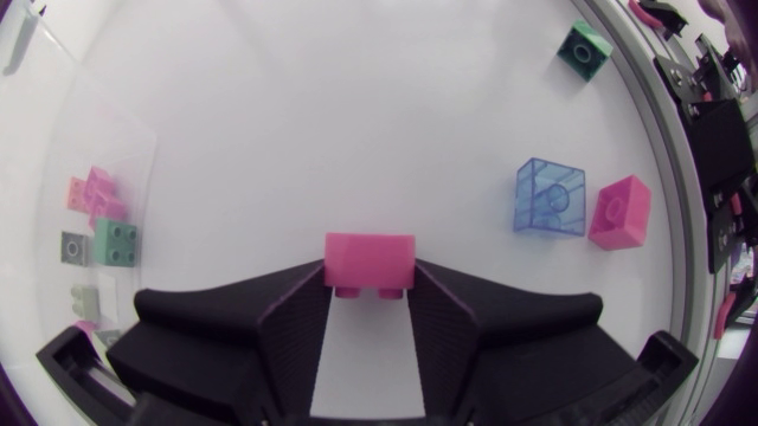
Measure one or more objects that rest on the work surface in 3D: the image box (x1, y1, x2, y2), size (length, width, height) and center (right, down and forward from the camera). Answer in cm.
- transparent blue toy brick: [514, 159, 585, 237], [3.5, 3.1, 2.3], [8.0, -0.4, 11.0] cm

